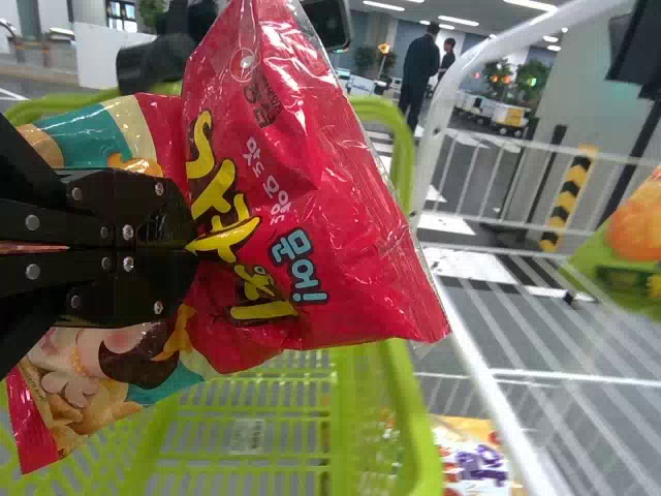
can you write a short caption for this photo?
a black gripper holds a shiny red snack bag over a green basket.
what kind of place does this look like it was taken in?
it looks like a big indoor hall with a grey floor marked with white lines.
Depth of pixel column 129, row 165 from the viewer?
148 millimetres, roughly.
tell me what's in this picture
a black robotic gripper is clutching a red snack bag with yellow korean lettering above a lime green basket, with a white wire rack to the right and a couple of people standing in the background.
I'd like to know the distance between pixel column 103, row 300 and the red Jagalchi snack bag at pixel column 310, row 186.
It's about 65 millimetres.
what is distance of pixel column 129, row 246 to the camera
It's roughly 119 millimetres from the lens.
